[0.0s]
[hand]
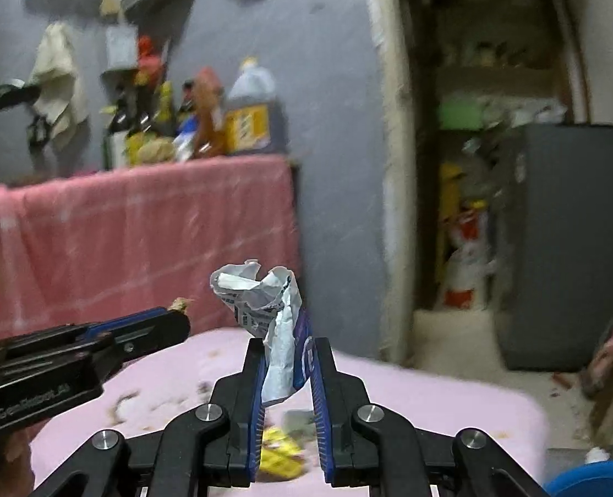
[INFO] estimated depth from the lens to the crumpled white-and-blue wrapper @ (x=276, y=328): 9.9 cm
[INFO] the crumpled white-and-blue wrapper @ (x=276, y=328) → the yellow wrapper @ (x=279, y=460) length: 18.7 cm
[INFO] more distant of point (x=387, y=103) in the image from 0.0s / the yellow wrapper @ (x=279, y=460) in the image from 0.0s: Point (x=387, y=103) in the image from 0.0s
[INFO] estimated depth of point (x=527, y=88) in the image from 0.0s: 144.7 cm
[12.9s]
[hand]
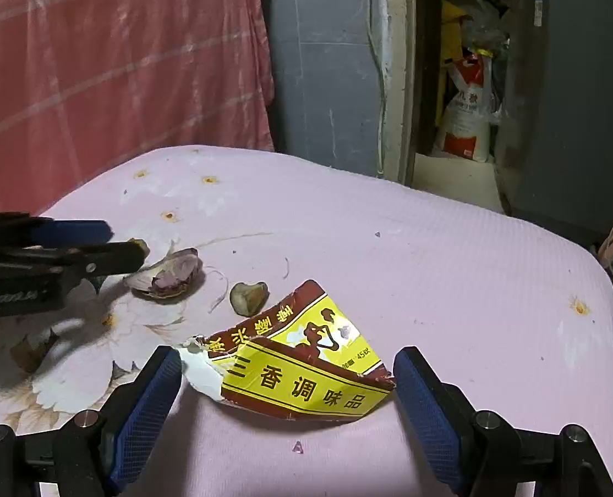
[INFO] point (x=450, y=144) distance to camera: 139.3 cm
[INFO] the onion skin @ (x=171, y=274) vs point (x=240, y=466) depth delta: 6.7 cm
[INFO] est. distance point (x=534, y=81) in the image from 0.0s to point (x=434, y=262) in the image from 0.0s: 122.6 cm
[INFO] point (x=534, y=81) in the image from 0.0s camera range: 140.9 cm
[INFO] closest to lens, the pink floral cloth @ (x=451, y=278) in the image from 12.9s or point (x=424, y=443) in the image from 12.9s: Point (x=424, y=443) in the image from 12.9s
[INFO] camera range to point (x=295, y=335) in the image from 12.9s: 12.4 cm
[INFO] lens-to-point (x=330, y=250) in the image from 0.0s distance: 81.3 cm
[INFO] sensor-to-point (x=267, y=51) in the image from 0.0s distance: 74.1 cm
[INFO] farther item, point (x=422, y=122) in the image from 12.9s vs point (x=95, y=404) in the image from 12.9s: Point (x=422, y=122) in the image from 12.9s
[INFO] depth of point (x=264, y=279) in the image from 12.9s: 18.3 cm
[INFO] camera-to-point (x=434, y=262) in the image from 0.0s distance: 156.4 cm
